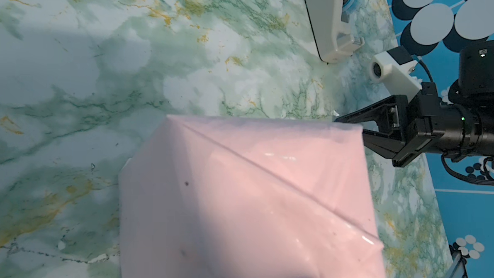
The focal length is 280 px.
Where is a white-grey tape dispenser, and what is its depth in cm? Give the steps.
Location: (330, 8)
Edge pixels: (308, 15), (360, 2)
Size in the image = √((360 - 308)² + (15 - 2)²) = 54 px
Real size ≈ 6.6 cm
Distance from the camera = focal length · real size / size in the image = 280 · 6.6 / 54 = 34.2 cm
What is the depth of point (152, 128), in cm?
20.6
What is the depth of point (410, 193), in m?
0.486
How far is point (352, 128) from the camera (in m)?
0.116
